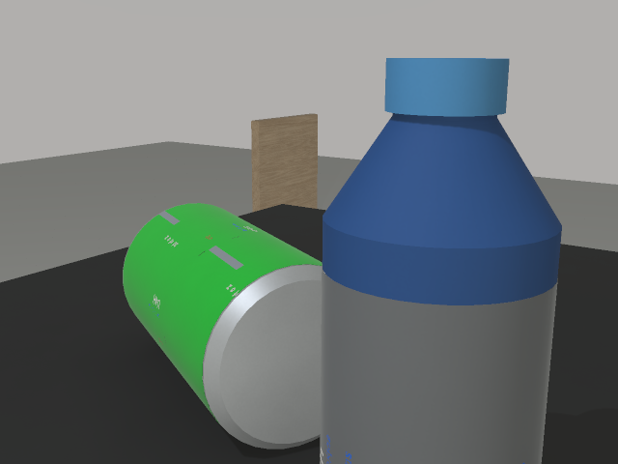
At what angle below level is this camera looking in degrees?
~14 deg
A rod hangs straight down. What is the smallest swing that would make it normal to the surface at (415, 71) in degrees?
~90 deg
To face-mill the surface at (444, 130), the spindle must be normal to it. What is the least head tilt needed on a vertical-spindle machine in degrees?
~57 deg
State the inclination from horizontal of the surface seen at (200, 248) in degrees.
~29 deg
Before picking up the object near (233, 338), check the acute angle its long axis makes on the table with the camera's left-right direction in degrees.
~63 deg
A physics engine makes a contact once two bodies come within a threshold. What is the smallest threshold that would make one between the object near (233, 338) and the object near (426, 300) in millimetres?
~23 mm
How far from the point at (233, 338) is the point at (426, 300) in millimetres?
~85 mm
